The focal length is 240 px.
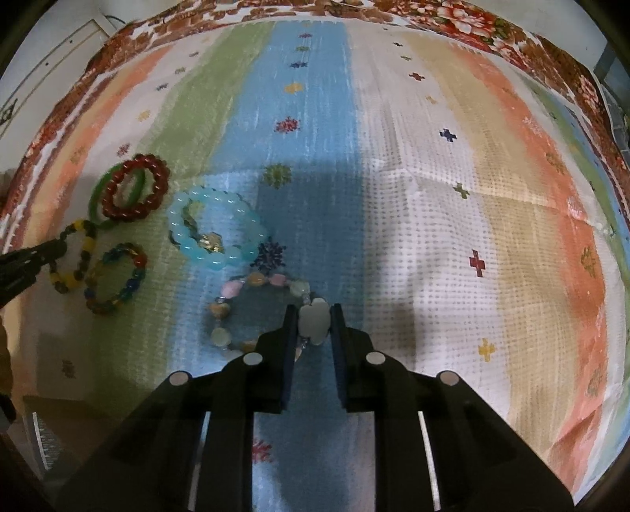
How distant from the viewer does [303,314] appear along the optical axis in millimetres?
120

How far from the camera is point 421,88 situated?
0.204m

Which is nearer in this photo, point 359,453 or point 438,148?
point 359,453

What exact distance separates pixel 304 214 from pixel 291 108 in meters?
0.114

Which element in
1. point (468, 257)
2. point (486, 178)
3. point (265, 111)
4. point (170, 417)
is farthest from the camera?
point (265, 111)

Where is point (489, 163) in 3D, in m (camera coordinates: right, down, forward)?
(0.161, -0.084, 0.169)

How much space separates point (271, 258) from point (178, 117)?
0.663 feet

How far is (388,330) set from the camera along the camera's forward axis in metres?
0.126

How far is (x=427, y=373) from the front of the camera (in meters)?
0.116

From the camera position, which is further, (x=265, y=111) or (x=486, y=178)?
(x=265, y=111)

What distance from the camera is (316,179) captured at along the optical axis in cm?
16.2

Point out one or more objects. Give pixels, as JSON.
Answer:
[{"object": "pastel mixed-stone bracelet", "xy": [232, 292]}]

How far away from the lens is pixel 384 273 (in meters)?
0.138

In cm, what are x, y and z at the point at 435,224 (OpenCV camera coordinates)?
(8.1, -2.1, 14.8)

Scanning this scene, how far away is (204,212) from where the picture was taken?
0.156 m

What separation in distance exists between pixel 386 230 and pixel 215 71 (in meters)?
0.298

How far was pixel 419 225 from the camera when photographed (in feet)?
0.484

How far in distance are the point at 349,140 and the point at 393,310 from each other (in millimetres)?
131
